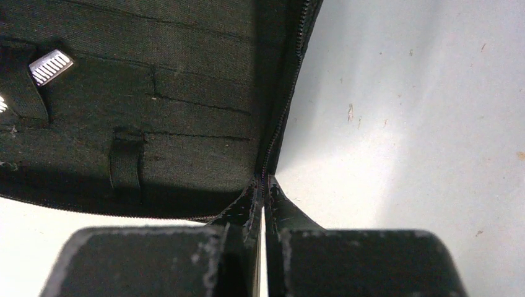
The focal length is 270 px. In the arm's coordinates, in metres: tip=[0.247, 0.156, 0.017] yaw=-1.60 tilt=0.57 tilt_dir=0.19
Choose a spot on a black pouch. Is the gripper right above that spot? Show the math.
Black pouch: at (150, 143)
Spot straight below the gripper: (265, 176)
Gap right in the picture ≈ -0.068 m
Gap up in the picture ≈ 0.018 m
Picture right, in the arm's axes = (cos(yaw), sin(yaw)) = (cos(-1.60), sin(-1.60)) = (-0.029, -1.000)
Picture up, in the arm's axes = (-sin(yaw), cos(yaw)) = (1.000, -0.029)
Move = gap right × picture right + gap up × picture up = -0.068 × (-0.029, -1.000) + 0.018 × (1.000, -0.029) = (0.020, 0.067) m
New position = tip + move = (0.247, 0.156) + (0.020, 0.067) = (0.267, 0.223) m
Length of the move = √(0.020² + 0.067²) = 0.070 m
Lined up (within 0.02 m)? 0.070 ≥ 0.02, so no
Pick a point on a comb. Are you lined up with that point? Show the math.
Comb: at (46, 68)
Spot straight below the gripper: (265, 176)
Gap right in the picture ≈ -0.119 m
Gap up in the picture ≈ 0.061 m
Picture right, in the arm's axes = (cos(yaw), sin(yaw)) = (cos(-1.60), sin(-1.60)) = (-0.029, -1.000)
Picture up, in the arm's axes = (-sin(yaw), cos(yaw)) = (1.000, -0.029)
Move = gap right × picture right + gap up × picture up = -0.119 × (-0.029, -1.000) + 0.061 × (1.000, -0.029) = (0.064, 0.117) m
New position = tip + move = (0.247, 0.156) + (0.064, 0.117) = (0.311, 0.273) m
Length of the move = √(0.064² + 0.117²) = 0.133 m
Lined up (within 0.02 m)? 0.133 ≥ 0.02, so no
